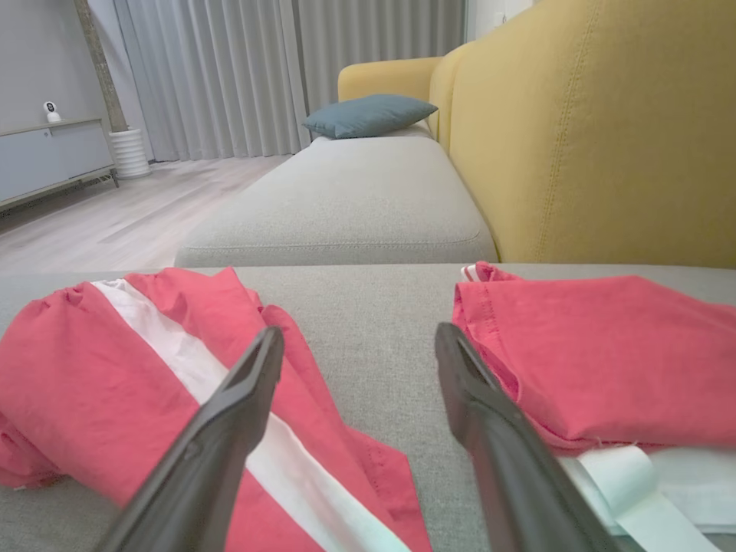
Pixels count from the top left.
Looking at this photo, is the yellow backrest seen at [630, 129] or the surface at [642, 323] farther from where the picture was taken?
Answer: the yellow backrest seen at [630, 129]
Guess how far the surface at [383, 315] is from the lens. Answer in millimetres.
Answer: about 313 millimetres
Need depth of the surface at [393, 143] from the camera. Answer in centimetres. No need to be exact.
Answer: about 136 centimetres
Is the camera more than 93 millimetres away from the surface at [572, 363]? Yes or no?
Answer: yes
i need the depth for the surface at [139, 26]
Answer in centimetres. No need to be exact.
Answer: about 334 centimetres
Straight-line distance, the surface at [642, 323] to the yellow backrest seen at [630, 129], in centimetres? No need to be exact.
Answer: about 34 centimetres
